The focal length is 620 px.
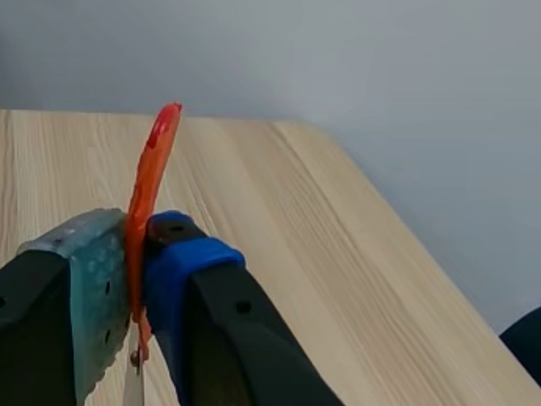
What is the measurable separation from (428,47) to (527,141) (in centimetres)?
15.9

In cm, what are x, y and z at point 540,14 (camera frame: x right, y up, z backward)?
(28.0, 19.7, -68.1)

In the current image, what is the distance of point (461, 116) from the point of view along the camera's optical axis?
75.1 cm

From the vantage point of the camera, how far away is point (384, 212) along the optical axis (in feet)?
2.198

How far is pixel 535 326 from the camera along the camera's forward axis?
1.781 feet

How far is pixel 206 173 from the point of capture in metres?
0.650

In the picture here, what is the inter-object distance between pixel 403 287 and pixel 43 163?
1.204 feet

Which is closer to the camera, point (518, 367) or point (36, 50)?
point (518, 367)

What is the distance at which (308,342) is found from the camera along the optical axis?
486mm

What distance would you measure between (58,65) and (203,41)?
0.733ft

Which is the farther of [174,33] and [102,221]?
[174,33]

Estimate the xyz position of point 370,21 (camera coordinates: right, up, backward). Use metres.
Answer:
(0.113, 0.208, -0.725)

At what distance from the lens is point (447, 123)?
75.8cm

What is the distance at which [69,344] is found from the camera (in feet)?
0.324

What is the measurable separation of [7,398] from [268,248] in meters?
0.494

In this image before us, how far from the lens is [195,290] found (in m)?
0.096

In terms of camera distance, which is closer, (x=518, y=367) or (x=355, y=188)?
(x=518, y=367)
